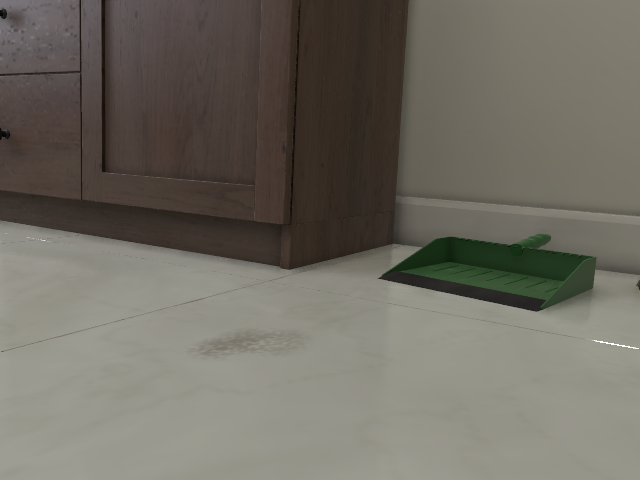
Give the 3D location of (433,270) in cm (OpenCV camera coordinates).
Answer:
(18.1, 4.9, 97.1)

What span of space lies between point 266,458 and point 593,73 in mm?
964

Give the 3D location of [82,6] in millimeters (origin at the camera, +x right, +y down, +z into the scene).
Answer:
(-426, -419, 1092)

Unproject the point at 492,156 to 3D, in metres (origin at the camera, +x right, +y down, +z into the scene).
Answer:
(0.331, -0.160, 1.168)

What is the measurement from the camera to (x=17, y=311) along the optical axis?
2.117 ft

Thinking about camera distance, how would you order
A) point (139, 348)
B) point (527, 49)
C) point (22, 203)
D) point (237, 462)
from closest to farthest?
point (237, 462) < point (139, 348) < point (527, 49) < point (22, 203)

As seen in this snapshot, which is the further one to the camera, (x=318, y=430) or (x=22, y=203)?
(x=22, y=203)

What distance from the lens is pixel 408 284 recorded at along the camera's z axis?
87.5 centimetres

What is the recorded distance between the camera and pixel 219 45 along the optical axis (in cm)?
95.2

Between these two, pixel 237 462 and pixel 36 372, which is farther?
pixel 36 372

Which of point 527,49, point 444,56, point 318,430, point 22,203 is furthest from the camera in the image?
point 22,203

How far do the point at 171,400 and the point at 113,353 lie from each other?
11.9 cm

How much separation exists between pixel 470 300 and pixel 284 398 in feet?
1.352

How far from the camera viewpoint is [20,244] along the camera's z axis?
3.448 feet

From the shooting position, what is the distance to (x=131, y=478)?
1.098 ft

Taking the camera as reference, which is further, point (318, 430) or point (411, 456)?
point (318, 430)

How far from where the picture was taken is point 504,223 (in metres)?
1.155

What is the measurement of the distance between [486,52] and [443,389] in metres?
0.849

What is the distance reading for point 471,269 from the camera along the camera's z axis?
39.39 inches

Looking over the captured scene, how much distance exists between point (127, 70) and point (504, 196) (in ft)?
2.387

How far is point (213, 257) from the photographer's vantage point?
1.017 metres

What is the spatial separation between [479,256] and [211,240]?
0.455m

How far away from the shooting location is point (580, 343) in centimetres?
62.9
